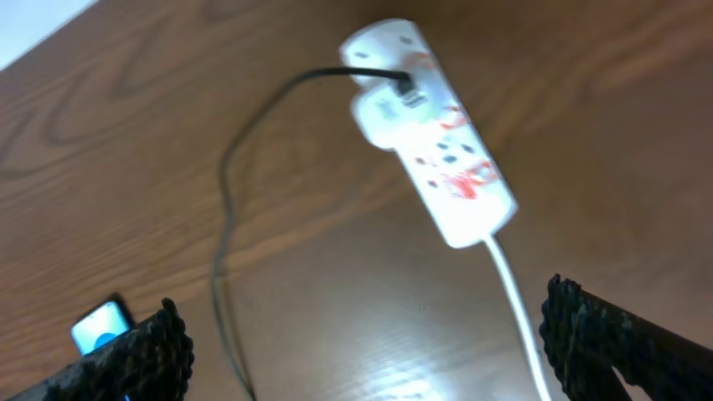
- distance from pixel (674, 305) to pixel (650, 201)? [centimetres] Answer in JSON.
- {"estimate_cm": 8.8}
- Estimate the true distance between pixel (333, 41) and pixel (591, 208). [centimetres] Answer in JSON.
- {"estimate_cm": 27.9}
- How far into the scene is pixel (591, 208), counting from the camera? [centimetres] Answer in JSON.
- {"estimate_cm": 30.6}
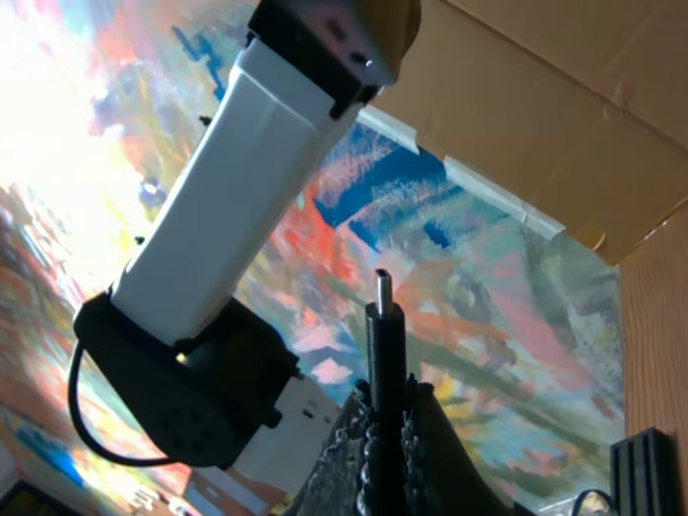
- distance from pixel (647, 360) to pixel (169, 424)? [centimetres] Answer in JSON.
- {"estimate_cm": 54.0}
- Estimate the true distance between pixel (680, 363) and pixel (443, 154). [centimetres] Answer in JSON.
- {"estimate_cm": 46.0}
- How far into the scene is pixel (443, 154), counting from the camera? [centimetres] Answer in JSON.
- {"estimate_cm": 77.7}
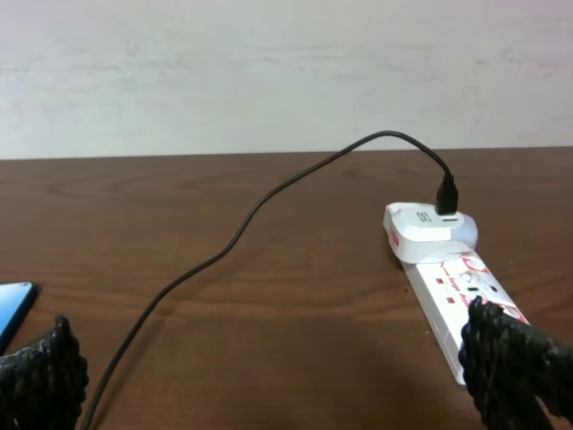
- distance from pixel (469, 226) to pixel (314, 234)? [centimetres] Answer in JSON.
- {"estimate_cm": 15.5}
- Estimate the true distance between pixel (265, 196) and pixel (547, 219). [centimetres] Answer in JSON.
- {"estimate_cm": 32.8}
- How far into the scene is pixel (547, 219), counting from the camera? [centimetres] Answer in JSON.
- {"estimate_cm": 45.6}
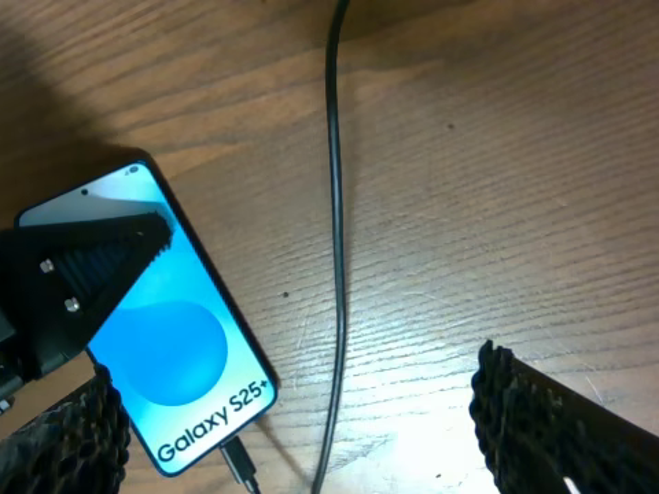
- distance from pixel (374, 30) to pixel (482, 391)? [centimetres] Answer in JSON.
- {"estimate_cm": 18.1}
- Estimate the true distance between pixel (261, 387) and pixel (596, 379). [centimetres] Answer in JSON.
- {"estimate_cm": 17.0}
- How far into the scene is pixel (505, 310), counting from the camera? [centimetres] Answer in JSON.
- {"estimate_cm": 23.0}
